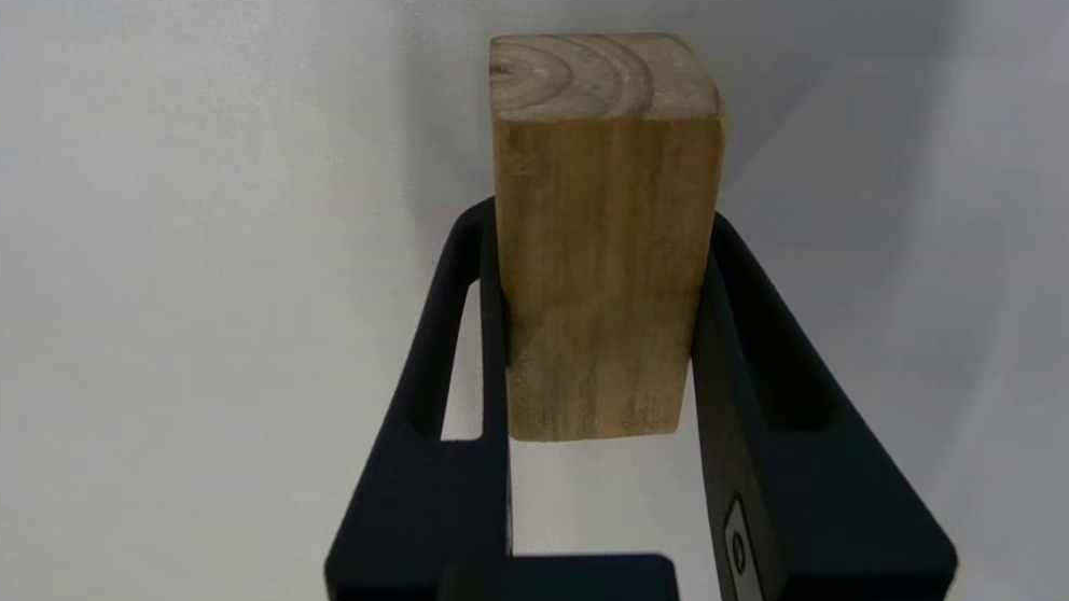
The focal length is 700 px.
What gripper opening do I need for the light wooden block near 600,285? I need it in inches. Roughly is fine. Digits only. 1
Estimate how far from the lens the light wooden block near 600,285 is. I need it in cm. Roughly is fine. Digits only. 10
